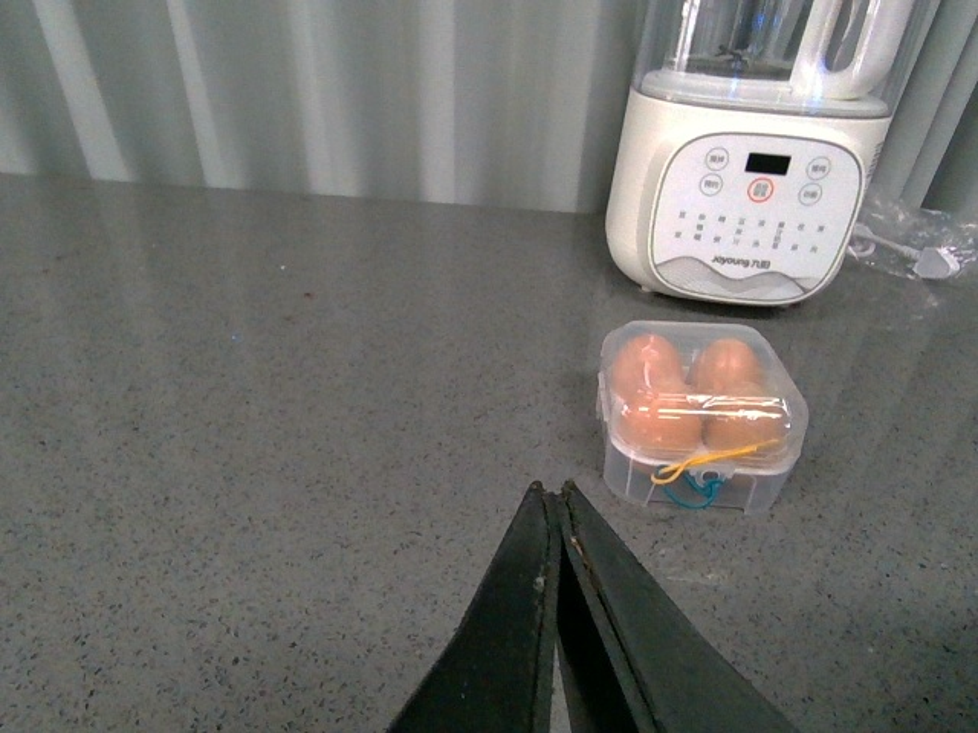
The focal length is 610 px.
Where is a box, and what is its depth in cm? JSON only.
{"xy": [700, 405], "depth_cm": 30.0}
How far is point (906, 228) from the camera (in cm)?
64.7
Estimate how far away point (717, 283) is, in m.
0.504
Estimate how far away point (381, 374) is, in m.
0.424
